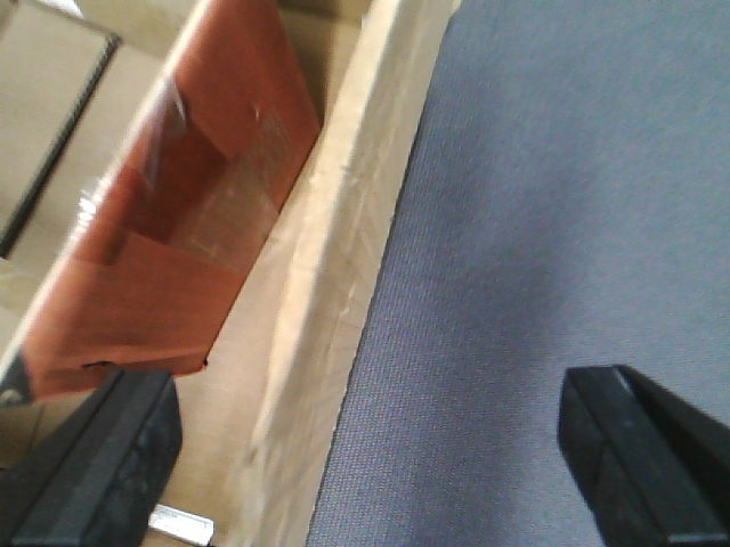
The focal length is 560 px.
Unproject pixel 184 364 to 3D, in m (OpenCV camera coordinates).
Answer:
(-0.087, 0.053, 0.272)

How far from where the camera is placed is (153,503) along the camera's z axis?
9.7 cm

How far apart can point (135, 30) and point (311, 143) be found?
119mm

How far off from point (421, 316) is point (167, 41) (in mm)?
209

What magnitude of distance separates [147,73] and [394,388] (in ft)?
0.75

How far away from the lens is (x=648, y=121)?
32.8 centimetres

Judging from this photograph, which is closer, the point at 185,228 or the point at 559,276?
the point at 185,228

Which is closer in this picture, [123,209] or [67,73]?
[123,209]

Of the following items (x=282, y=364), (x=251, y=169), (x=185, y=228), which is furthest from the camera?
(x=251, y=169)

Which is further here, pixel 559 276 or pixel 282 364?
pixel 559 276

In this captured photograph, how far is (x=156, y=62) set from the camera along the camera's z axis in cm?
32.9

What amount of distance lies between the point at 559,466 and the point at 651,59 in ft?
0.79

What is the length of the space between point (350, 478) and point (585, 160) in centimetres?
21.8

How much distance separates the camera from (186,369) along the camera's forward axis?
0.913 ft

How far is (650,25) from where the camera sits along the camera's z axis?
343 mm

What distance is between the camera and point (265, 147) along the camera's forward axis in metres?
0.26

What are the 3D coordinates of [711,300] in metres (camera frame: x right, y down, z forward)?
(0.185, 0.025, 0.302)

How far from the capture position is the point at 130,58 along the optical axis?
0.33m

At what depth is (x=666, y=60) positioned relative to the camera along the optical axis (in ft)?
1.11

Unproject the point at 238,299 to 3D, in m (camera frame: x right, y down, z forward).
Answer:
(-0.067, 0.024, 0.301)

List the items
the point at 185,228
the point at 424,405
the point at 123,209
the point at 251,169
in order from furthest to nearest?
the point at 424,405 > the point at 251,169 > the point at 185,228 > the point at 123,209

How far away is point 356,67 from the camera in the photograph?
16.3cm

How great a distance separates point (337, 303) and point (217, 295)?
98mm
